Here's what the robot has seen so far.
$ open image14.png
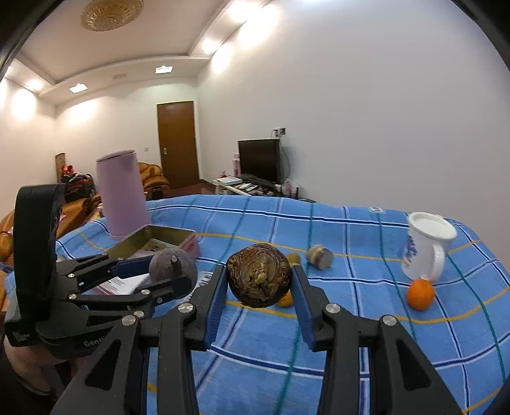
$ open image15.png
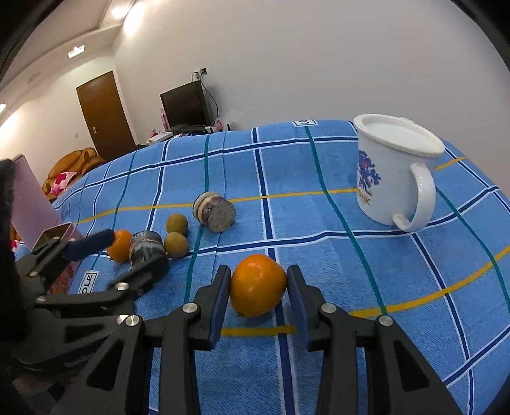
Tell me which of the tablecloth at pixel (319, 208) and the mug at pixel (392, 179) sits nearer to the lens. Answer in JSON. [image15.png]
{"estimate": "mug"}
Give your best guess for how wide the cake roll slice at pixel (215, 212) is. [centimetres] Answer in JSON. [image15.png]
{"estimate_cm": 4.7}
